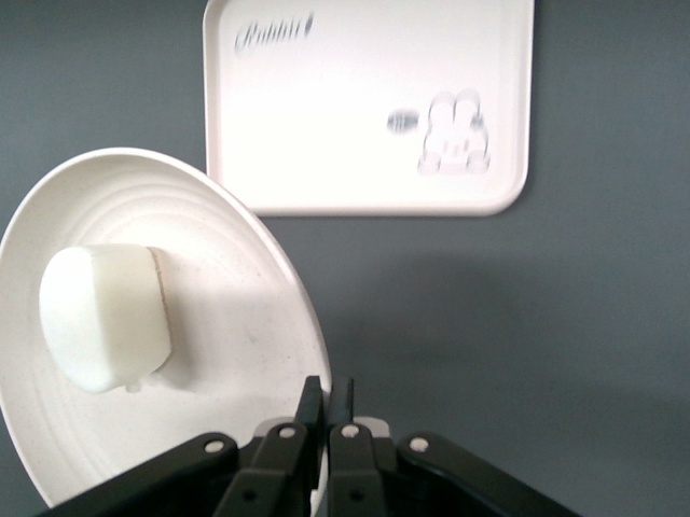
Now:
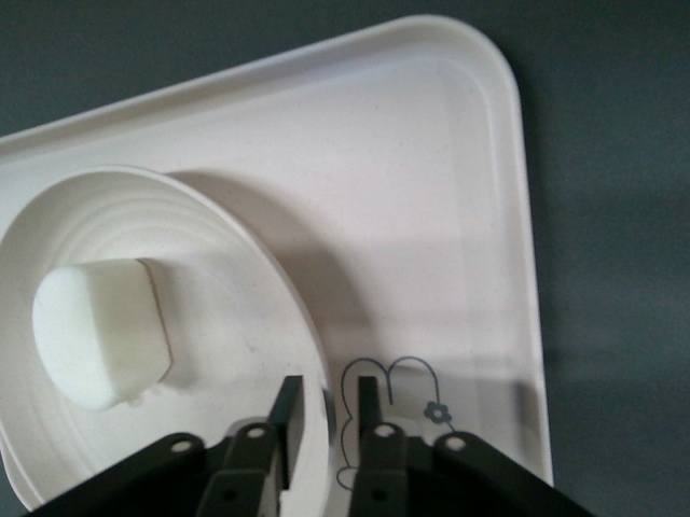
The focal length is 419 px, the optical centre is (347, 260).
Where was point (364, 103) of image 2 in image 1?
out of view
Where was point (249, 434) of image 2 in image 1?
on the gripper
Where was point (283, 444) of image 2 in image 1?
on the gripper
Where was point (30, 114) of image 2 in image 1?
out of view
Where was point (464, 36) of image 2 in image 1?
out of view
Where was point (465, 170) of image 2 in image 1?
out of view
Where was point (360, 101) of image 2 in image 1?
out of view
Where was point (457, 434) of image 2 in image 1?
on the gripper
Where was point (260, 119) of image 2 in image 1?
out of view
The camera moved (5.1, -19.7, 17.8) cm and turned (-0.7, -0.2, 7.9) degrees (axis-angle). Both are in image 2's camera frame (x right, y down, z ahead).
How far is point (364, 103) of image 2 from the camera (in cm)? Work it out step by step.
Same point in image 1: out of view, so can't triangulate
Depth by eye ≈ 15.1 cm
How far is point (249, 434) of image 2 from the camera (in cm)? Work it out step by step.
Same point in image 1: it moves with the camera, so can't triangulate
Depth by eye ≈ 11.9 cm
